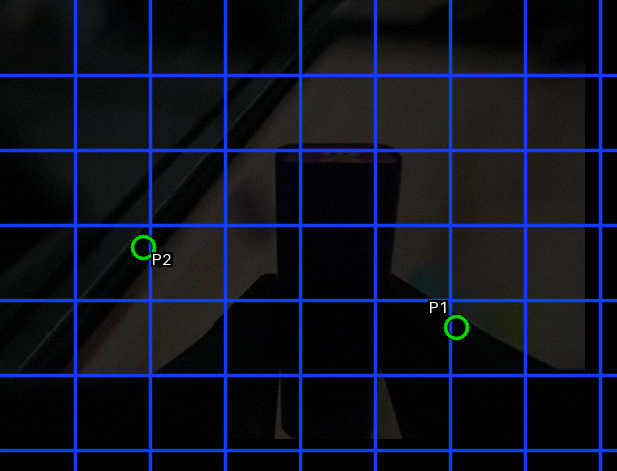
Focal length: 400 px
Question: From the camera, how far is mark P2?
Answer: 40.1 cm.

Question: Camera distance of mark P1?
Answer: 7.3 cm.

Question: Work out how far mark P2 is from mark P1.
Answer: 37.5 cm.

